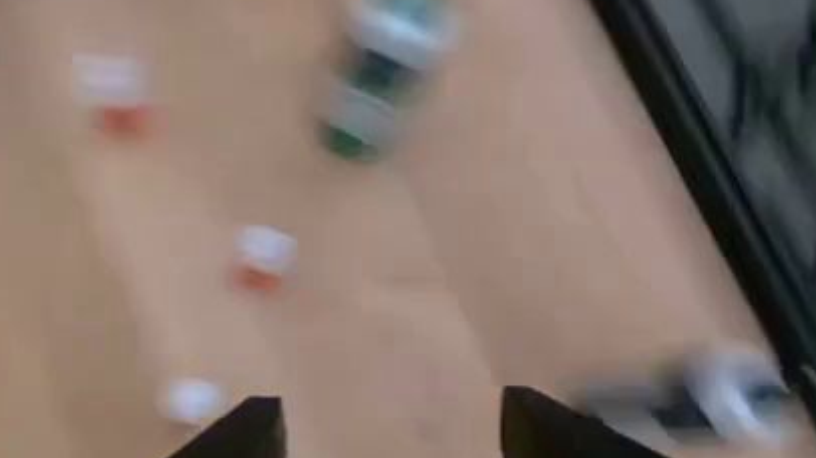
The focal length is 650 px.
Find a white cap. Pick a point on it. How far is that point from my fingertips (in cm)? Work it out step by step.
Where the fingertips would meet: at (396, 410), depth: about 10.9 cm
White cap: at (109, 75), depth: about 27.8 cm
Ahead = object depth - fingertip depth = 27.8 - 10.9 = 16.9 cm
Right of the fingertips: about -10.7 cm
Down from the fingertips: about -11.5 cm
Total distance = sqrt(ahead^2 + right^2 + down^2) = sqrt(16.9^2 + (-10.7)^2 + (-11.5)^2) = 23.1 cm
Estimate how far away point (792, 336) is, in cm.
34.1
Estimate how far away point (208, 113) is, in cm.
31.7
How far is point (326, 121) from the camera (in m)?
0.33
